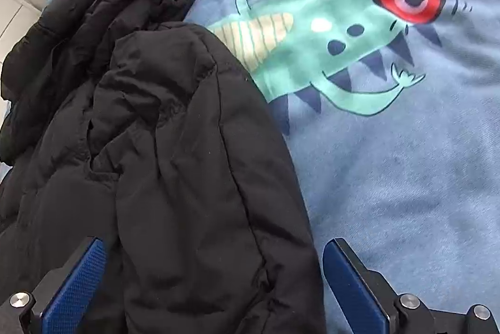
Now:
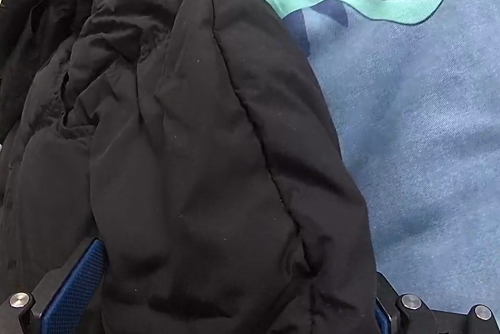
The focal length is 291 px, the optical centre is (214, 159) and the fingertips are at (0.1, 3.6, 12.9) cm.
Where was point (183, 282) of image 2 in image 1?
[194, 292]
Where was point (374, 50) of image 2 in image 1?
[337, 135]
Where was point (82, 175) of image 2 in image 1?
[109, 214]
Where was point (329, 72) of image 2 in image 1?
[301, 150]
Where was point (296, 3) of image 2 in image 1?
[283, 88]
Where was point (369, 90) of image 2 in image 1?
[330, 166]
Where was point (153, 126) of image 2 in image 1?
[170, 185]
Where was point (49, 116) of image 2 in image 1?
[75, 158]
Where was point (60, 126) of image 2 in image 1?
[87, 169]
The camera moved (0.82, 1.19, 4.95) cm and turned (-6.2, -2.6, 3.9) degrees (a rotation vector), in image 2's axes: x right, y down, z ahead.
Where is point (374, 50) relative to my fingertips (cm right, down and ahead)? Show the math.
Match in image 1: (337, 135)
Lens distortion: too large to triangulate
Depth ≈ 11.3 cm
Right of the camera ≈ 7.4 cm
Down from the camera ≈ -5.1 cm
From the fingertips = (right, down, depth) − fingertips = (7.4, -5.1, 11.3) − (0.1, 3.6, 12.9) = (7.3, -8.7, -1.6) cm
Between the fingers? no
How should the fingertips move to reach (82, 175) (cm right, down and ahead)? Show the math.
Match in image 1: (109, 214)
Lens distortion: significant, but it mostly cancels in the depth
Corrected for the turn = (109, 214) rotated by (6.2, 2.6, -3.9) degrees = (128, 188)
Parallax in x = 128 − 82 = 46 px
Pixels from centre = 128 − 214 = -86 px
Depth = (focal length × move right − pixels from centre × move ahead) ÷ parallax = (291 × 0.82 − (-86) × 4.95) ÷ 46 = (238.62 − (-425.7)) ÷ 46 = 664.32 ÷ 46 = 14.4 cm
Right of the camera ≈ -7.1 cm
Down from the camera ≈ 0.9 cm
From the fingertips = (right, down, depth) − fingertips = (-7.1, 0.9, 14.4) − (0.1, 3.6, 12.9) = (-7.2, -2.7, 1.5) cm
Between the fingers? no
